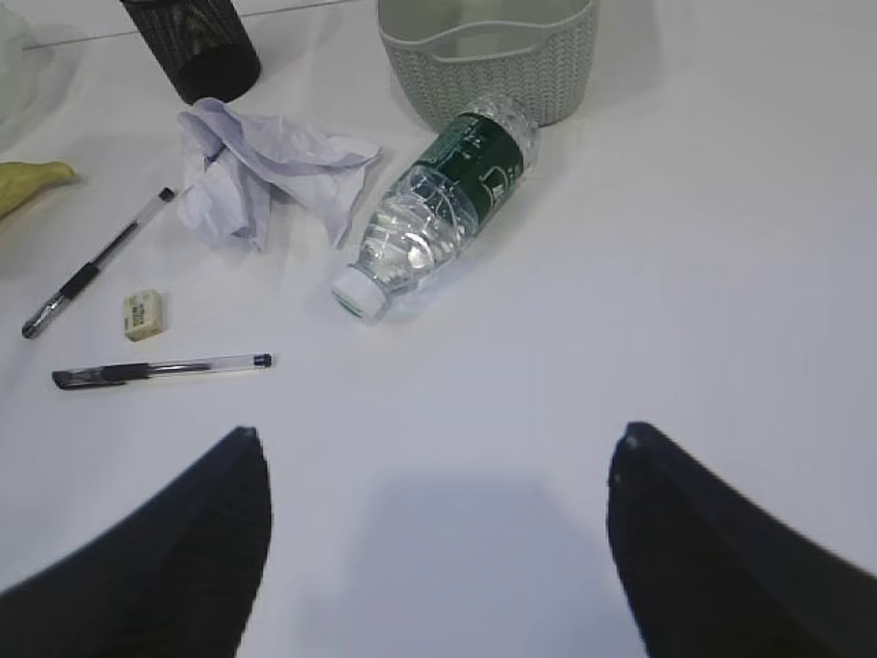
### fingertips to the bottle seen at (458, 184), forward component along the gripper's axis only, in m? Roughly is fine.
Still 0.31 m.

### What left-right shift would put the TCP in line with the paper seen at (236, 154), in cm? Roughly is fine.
Roughly 13 cm to the left.

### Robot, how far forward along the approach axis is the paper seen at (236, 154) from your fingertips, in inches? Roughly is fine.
About 14 in.

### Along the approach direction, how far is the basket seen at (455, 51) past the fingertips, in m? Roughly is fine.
The basket seen at (455, 51) is 0.38 m ahead.

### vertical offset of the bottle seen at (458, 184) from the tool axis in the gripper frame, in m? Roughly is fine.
You'd move 0.03 m down.

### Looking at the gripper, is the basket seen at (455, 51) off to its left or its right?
My answer: right.

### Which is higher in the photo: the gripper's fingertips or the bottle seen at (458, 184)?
The bottle seen at (458, 184) is higher in the photo.

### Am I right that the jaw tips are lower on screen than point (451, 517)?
No.

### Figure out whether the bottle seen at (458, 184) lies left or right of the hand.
I'm going with right.

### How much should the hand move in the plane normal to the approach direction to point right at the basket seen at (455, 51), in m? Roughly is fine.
Shift 0.02 m to the right and 0.04 m up.

